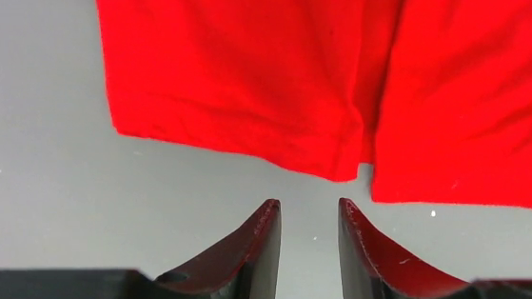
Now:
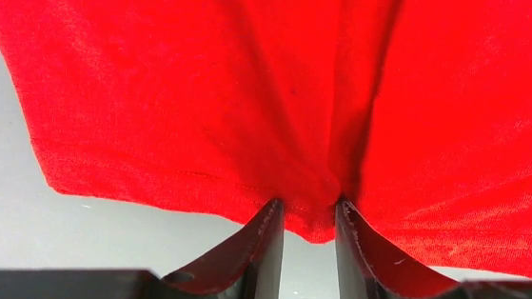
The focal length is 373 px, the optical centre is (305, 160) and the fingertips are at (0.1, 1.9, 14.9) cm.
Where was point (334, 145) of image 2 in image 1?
[359, 84]
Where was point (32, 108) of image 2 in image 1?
[111, 53]
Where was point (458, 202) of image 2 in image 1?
[458, 137]
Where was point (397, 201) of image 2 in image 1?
[410, 136]
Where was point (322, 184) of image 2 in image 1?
[348, 121]
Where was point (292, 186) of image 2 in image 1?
[323, 124]
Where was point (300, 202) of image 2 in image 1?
[325, 143]
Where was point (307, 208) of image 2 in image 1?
[333, 148]
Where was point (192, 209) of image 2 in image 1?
[235, 149]
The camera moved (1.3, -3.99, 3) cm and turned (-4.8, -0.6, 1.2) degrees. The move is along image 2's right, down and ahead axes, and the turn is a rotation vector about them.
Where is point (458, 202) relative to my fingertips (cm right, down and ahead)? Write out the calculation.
In image 1: (458, 137)
Lens distortion: small
Without the rotation = (458, 137) rotated by (4.8, 0.6, -1.2) degrees = (463, 102)
Disparity in y = 102 - 202 = -100 px
Pixels from centre = 102 - 160 = -58 px
Depth = (focal length × move down - pixels from centre × move ahead) / disparity = (373 × (-3.99) - (-58) × 3) / (-100) = (-1488.27 - (-174)) / (-100) = -1314.27 / (-100) = 13.1 cm
Right of the camera = (x - centre x) × depth / focal length = (458 - 305) × 13.1 / 373 = 5.4 cm
Down from the camera = (y - centre y) × depth / focal length = (202 - 160) × 13.1 / 373 = 1.5 cm
From the fingertips = (right, down, depth) - fingertips = (5.4, 1.5, 13.1) - (0.1, 1.9, 14.9) = (5.3, -0.4, -1.8) cm
Between the fingers? no
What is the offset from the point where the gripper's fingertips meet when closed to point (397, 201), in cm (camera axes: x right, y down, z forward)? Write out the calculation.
In image 1: (410, 136)
Lens distortion: small
Without the rotation = (410, 136) rotated by (4.8, 0.6, -1.2) degrees = (414, 102)
Disparity in y = 102 - 201 = -99 px
Pixels from centre = 102 - 160 = -58 px
Depth = (focal length × move down - pixels from centre × move ahead) / disparity = (373 × (-3.99) - (-58) × 3) / (-99) = (-1488.27 - (-174)) / (-99) = -1314.27 / (-99) = 13.3 cm
Right of the camera = (x - centre x) × depth / focal length = (397 - 305) × 13.3 / 373 = 3.3 cm
Down from the camera = (y - centre y) × depth / focal length = (201 - 160) × 13.3 / 373 = 1.5 cm
From the fingertips = (right, down, depth) - fingertips = (3.3, 1.5, 13.3) - (0.1, 1.9, 14.9) = (3.2, -0.4, -1.6) cm
Between the fingers? maybe
